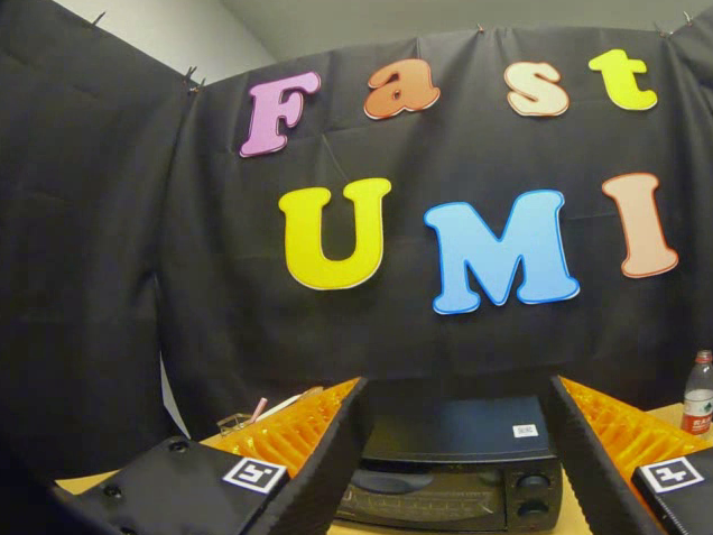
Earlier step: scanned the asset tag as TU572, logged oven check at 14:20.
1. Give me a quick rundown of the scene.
A gripper with orange ribbed fingers and black-and-white markers reaches toward a black toaster oven on a light tabletop. Behind it hangs a black cloth with colorful letters spelling "Fast UMI". A bottle with a red and white label stands at the right edge, and a few small items lie on the table to the left.
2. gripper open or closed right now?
Open
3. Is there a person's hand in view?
No
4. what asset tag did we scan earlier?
The scanned asset tag was TU572.
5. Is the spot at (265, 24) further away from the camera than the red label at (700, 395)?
Yes.
